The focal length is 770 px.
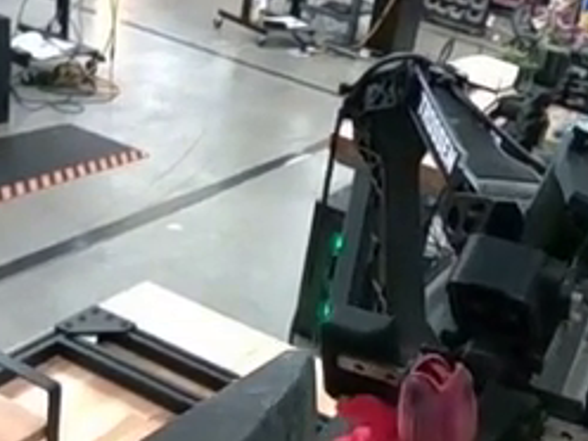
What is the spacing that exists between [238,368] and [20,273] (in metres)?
1.907

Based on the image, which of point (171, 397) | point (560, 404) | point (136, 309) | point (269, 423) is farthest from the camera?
point (136, 309)

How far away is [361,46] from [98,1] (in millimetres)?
1745

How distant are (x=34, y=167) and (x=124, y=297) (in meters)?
2.535

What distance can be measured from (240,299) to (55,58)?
2.157m

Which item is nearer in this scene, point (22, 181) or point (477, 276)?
point (477, 276)

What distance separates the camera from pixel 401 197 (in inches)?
26.53

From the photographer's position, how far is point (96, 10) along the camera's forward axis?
16.506ft

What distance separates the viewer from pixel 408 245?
667 millimetres

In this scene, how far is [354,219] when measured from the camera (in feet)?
6.114

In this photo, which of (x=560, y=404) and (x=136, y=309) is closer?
(x=560, y=404)

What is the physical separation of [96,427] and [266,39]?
5247 mm

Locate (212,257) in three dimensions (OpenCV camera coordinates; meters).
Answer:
(-0.282, 0.136, 2.882)

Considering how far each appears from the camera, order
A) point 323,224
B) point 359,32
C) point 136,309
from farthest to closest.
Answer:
point 359,32 > point 323,224 > point 136,309

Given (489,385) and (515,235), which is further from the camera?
(515,235)

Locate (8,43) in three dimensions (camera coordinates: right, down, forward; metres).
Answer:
(-1.205, -0.756, 3.629)

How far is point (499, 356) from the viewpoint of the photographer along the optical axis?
0.386m

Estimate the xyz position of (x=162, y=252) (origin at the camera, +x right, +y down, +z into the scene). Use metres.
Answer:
(-0.453, 0.118, 2.870)

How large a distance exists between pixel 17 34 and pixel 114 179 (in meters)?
1.363

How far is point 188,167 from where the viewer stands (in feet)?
11.856

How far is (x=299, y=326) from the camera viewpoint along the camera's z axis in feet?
7.684

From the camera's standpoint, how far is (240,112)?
4440mm

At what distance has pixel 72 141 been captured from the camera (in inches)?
145.27
